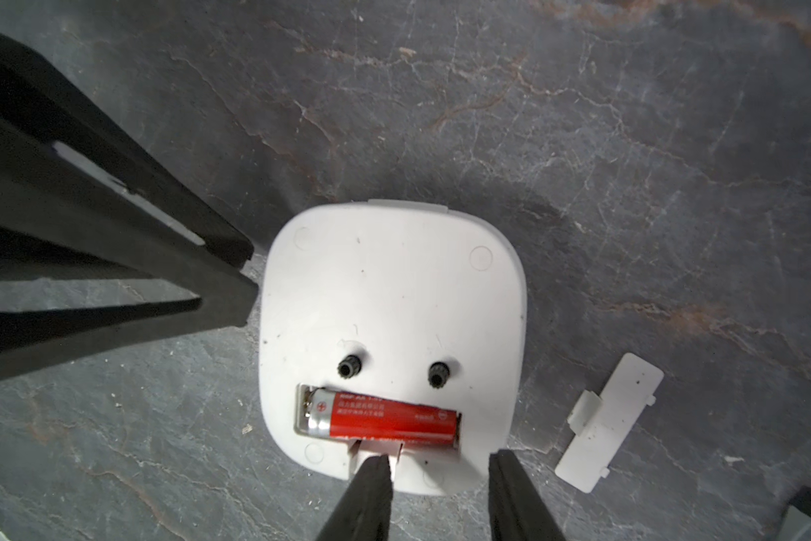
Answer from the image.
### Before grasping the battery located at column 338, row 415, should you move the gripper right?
No.

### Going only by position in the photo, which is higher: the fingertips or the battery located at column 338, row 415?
The battery located at column 338, row 415.

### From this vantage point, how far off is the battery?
Approximately 4.5 in.

